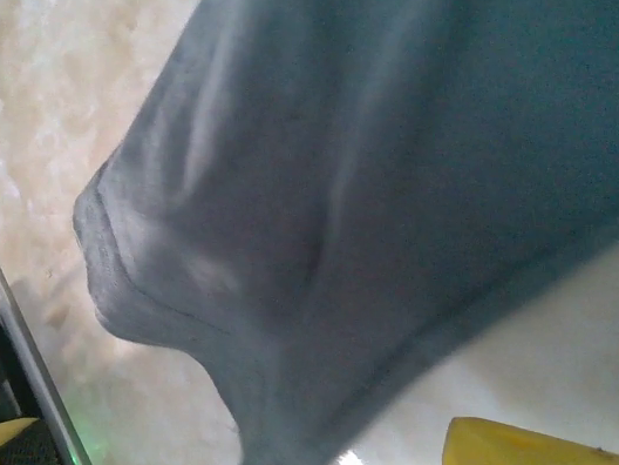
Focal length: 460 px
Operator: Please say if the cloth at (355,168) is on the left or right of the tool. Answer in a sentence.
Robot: The cloth at (355,168) lies to the gripper's right.
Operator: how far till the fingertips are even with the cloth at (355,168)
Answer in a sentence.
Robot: Projected onto the approach axis, the distance from the fingertips to the cloth at (355,168) comes to 0.074 metres.
